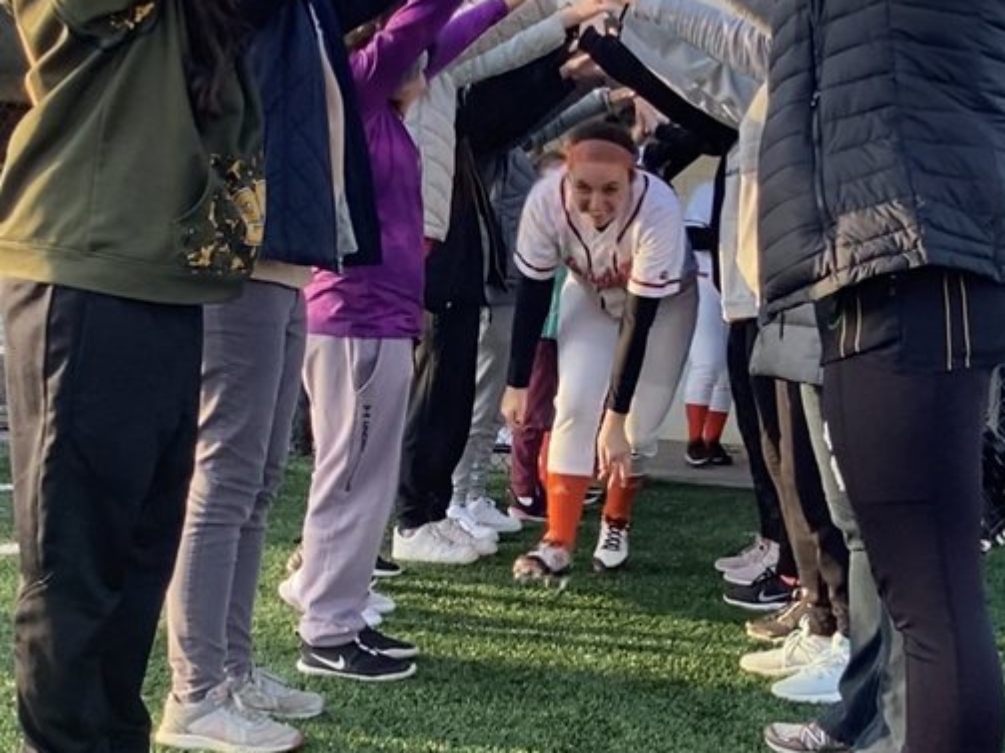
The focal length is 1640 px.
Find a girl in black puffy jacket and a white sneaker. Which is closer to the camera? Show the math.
Girl in black puffy jacket: pixel (886, 154), depth: about 183.5 cm
White sneaker: pixel (224, 728), depth: about 283.5 cm
Comparison: 183.5 < 283.5
Closer: girl in black puffy jacket
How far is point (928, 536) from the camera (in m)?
1.954
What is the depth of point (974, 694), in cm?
194.7
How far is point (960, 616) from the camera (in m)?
1.959
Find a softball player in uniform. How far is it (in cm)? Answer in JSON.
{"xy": [600, 334], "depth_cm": 436.1}
